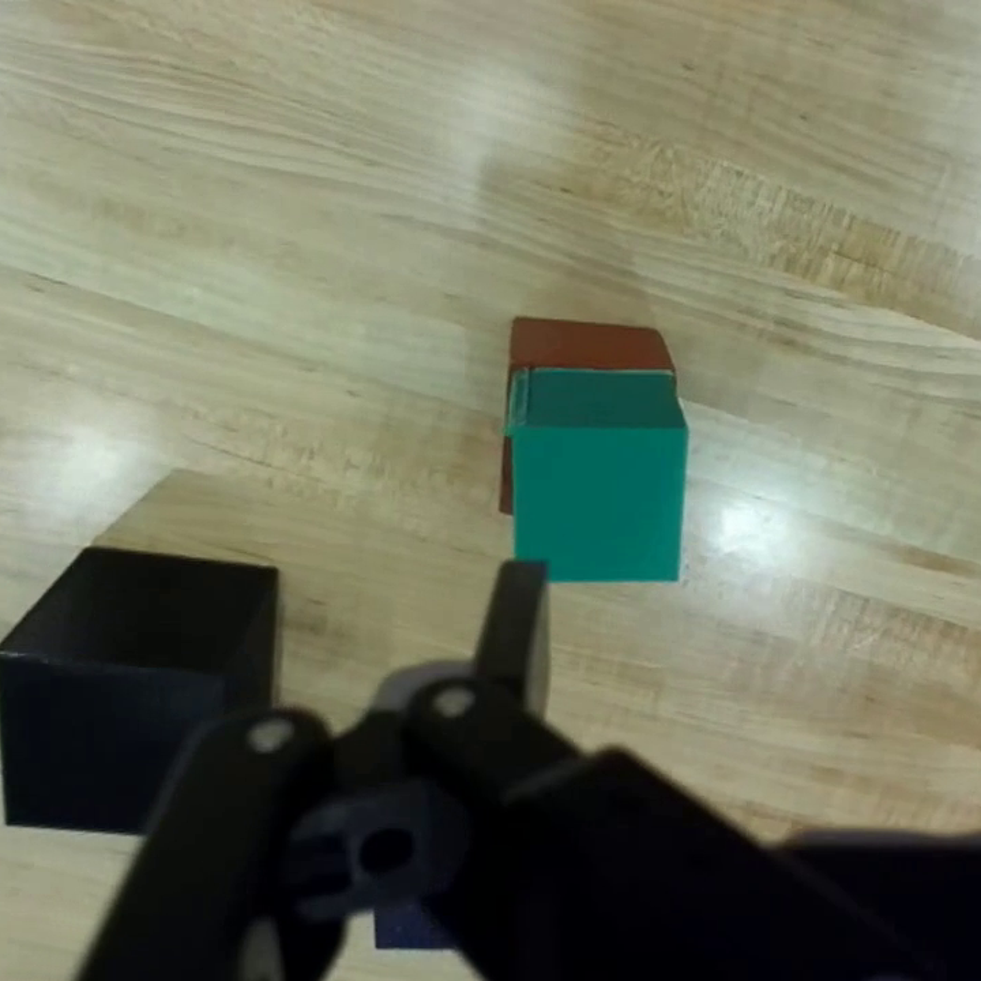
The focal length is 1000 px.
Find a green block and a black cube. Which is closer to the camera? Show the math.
Green block: at (593, 420), depth ~ 25.1 cm
Black cube: at (139, 651), depth ~ 30.4 cm
Depths: 25.1 < 30.4
Closer: green block
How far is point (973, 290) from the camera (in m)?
0.34
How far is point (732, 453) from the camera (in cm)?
35.6
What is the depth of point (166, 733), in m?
0.31
